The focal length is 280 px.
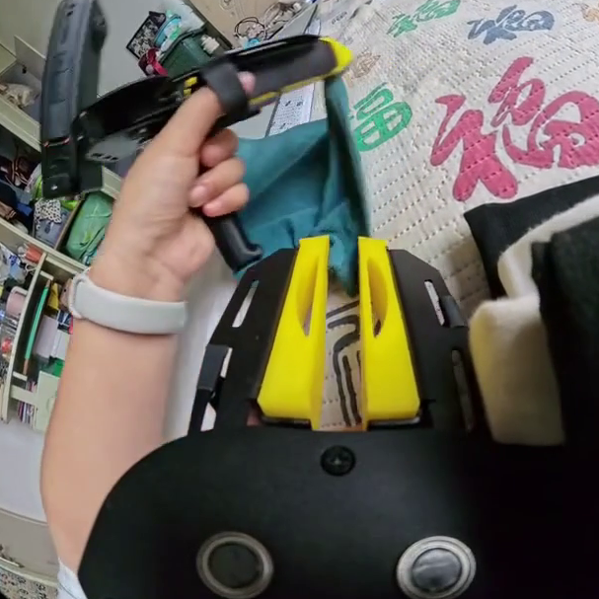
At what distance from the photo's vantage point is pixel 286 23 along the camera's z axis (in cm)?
112.1

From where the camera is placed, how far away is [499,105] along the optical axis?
6.11 inches

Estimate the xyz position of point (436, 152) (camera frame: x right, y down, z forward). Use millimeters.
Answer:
(116, -122, 193)

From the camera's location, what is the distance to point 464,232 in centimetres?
16.2

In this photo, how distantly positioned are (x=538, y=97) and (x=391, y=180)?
155mm

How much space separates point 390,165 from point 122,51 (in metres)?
3.101

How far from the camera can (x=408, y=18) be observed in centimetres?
28.7

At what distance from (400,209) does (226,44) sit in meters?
2.595

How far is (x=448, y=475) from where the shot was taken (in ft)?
0.147

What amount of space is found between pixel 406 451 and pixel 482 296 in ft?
0.440

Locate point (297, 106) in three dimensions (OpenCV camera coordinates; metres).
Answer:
(-0.013, -0.330, 0.405)

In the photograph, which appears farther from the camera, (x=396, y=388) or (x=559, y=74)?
(x=559, y=74)

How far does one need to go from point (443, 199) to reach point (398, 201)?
0.041m

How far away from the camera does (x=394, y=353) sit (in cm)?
7.2

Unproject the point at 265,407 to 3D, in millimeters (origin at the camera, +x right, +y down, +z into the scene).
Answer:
(-9, 26, 67)

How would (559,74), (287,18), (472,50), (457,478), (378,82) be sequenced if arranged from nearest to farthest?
(457,478)
(559,74)
(472,50)
(378,82)
(287,18)

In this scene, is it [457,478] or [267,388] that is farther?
[267,388]

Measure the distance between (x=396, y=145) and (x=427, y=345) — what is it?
0.232 metres

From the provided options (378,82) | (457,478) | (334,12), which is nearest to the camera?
(457,478)

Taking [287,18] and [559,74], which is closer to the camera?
[559,74]

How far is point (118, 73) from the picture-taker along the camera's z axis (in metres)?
1.818

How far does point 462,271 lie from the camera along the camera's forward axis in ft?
0.520

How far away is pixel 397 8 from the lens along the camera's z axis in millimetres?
322
